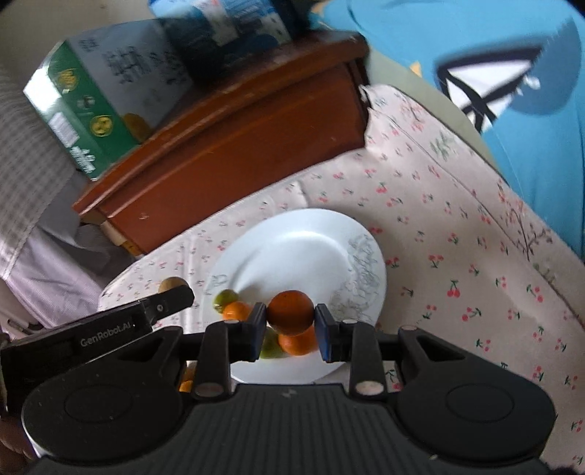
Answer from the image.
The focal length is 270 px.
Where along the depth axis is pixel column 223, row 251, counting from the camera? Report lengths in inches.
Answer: 14.2 in.
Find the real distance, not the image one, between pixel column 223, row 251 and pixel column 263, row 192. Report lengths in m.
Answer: 0.106 m.
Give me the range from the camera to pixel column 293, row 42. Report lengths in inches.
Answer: 14.0 in.
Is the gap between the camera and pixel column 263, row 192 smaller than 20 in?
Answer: Yes.
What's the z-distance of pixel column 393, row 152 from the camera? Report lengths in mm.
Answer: 317 mm.
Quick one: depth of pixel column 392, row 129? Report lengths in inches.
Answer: 11.5 in.
